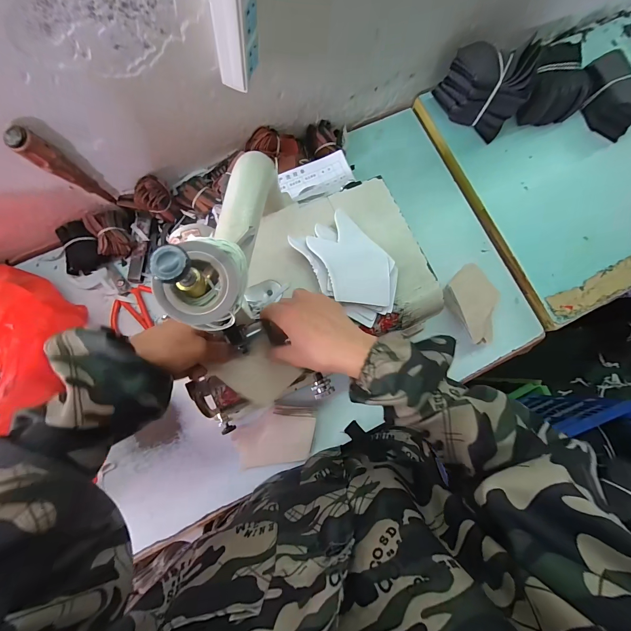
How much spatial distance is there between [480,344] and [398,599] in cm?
43.9

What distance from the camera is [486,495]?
24.3 cm

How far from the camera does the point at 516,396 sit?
98.6cm

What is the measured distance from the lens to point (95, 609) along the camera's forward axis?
241mm

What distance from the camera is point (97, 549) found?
0.275 meters

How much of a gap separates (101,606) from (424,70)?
0.862 m

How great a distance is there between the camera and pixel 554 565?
0.190 metres

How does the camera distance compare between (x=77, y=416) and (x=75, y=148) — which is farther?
(x=75, y=148)

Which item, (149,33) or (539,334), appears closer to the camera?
(149,33)

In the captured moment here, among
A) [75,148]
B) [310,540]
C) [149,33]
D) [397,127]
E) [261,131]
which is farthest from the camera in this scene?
[397,127]

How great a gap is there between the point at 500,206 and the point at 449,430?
22.48 inches

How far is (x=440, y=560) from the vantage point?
0.217 m

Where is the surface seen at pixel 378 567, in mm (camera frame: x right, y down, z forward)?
(49, 194, 230)

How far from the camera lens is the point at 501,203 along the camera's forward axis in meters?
0.648

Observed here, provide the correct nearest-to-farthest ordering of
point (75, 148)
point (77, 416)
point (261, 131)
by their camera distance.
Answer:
point (77, 416)
point (75, 148)
point (261, 131)

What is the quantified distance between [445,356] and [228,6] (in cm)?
39.9

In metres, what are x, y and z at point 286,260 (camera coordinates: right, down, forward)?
(-0.040, -0.075, 0.418)

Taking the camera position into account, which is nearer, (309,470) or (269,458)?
(309,470)

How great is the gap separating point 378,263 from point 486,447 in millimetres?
234

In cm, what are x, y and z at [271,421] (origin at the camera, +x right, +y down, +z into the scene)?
(-7.3, 17.7, 50.3)

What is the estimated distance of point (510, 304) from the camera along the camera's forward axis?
1.924ft

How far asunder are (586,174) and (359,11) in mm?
557

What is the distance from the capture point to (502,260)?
0.594m
